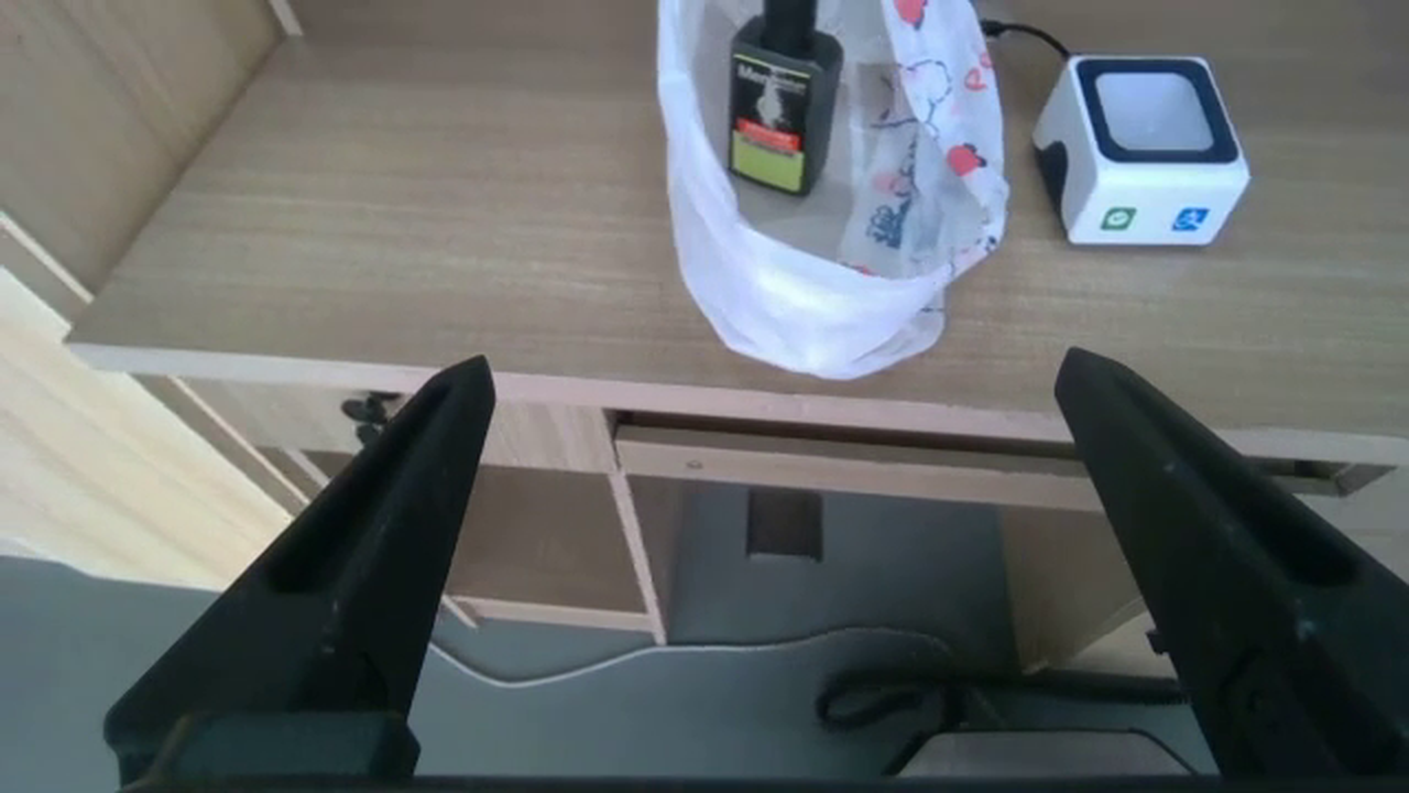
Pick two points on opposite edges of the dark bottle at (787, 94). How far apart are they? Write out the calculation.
Actual size ≈ 6.0 cm
Opposite edges: (732, 86), (832, 102)
Apparent size = √((832 − 732)² + (102 − 86)²) = 101 px
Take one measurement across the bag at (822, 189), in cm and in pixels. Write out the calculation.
Actual size ≈ 19.5 cm
Opposite edges: (670, 189), (1007, 189)
Apparent size = 1007 − 670 = 337 px
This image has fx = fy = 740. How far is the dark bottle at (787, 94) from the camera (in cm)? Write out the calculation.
Distance = focal length × actual size / apparent size = 740 × 6.0 / 101 = 44.0 cm
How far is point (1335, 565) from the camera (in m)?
0.081
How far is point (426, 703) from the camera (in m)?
0.990
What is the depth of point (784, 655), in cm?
101.5
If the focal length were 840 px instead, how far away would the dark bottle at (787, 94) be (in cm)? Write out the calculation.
Distance = focal length × actual size / apparent size = 840 × 6.0 / 101 = 49.9 cm
